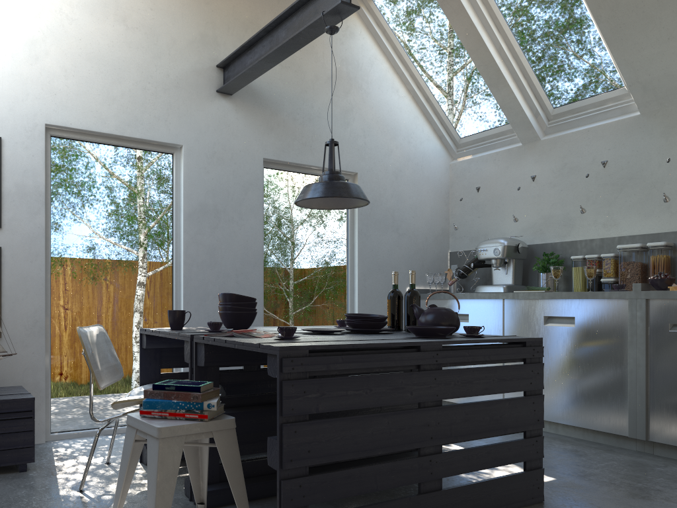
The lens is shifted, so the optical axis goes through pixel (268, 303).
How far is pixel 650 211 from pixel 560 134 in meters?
1.00

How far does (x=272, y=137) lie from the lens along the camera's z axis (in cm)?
474

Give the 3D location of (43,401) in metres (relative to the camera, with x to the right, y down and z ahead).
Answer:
(-1.49, 0.65, 3.85)

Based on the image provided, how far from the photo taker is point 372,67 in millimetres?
5276

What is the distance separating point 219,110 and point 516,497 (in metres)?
3.36

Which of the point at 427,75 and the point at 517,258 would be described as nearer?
the point at 517,258

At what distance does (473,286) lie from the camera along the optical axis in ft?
18.1

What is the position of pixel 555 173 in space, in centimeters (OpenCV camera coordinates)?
(241, -108, 481)

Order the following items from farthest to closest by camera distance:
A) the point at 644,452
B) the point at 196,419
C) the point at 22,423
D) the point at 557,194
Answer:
the point at 557,194 → the point at 644,452 → the point at 22,423 → the point at 196,419

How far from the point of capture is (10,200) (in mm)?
3741

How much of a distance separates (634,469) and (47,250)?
12.8ft

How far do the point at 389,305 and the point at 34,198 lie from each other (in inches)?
94.1

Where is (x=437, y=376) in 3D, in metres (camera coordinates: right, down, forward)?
(0.71, 0.31, 2.43)

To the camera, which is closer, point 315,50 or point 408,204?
point 315,50

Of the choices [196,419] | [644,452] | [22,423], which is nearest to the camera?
[196,419]

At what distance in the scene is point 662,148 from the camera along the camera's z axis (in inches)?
162

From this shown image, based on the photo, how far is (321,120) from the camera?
16.4 feet

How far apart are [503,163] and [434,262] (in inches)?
43.3

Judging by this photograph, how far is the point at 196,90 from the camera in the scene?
4.40 m

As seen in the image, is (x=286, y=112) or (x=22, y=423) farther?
(x=286, y=112)

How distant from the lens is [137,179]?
4.26 m

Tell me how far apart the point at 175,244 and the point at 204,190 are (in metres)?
0.47

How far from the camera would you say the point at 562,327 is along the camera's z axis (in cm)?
417
